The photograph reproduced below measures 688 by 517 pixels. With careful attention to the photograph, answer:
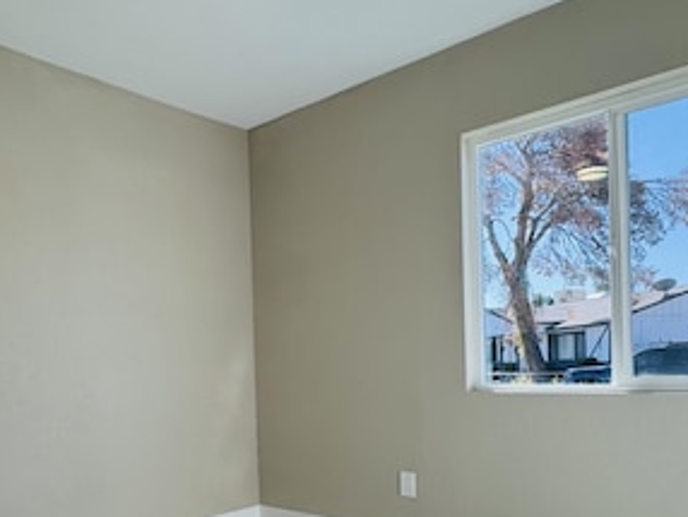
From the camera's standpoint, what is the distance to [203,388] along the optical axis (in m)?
3.86

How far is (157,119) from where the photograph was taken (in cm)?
388

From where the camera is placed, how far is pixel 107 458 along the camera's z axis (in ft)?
10.5

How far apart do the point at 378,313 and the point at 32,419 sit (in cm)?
194

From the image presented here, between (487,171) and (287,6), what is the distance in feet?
4.22

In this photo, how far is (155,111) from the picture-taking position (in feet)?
12.7

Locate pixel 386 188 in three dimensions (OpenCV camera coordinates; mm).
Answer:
(195, -350, 3807)

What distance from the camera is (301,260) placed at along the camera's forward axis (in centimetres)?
410

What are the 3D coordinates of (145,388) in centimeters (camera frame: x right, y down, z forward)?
(-113, 73, 351)

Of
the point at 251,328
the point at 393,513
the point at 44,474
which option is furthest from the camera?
the point at 251,328

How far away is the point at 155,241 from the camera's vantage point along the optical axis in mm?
3734

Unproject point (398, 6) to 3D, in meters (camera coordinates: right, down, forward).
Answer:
(0.19, -1.06, 3.19)

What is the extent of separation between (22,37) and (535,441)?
120 inches

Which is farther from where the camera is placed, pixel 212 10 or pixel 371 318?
pixel 371 318

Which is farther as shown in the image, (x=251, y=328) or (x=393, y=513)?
(x=251, y=328)

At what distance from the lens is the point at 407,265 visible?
3666 mm

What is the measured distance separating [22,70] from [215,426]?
2.23 metres

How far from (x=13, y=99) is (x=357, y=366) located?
228 centimetres

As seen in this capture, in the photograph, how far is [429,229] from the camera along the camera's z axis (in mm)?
3626

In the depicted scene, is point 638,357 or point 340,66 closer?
point 638,357

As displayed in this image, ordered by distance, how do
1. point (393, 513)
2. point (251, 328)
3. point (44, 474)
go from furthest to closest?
point (251, 328)
point (393, 513)
point (44, 474)

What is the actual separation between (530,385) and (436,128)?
1383 millimetres

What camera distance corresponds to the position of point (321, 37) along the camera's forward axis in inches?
133
